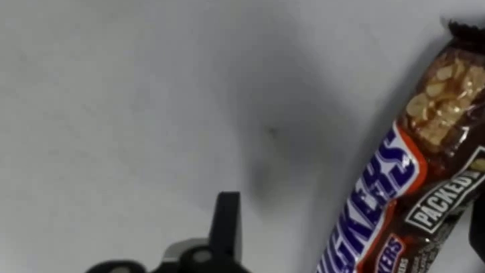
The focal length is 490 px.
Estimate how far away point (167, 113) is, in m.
0.169
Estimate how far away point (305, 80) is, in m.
0.163
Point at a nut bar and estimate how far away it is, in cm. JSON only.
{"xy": [475, 104], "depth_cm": 13.7}
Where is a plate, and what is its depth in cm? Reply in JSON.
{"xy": [132, 66], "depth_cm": 16.5}
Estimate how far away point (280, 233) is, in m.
0.181
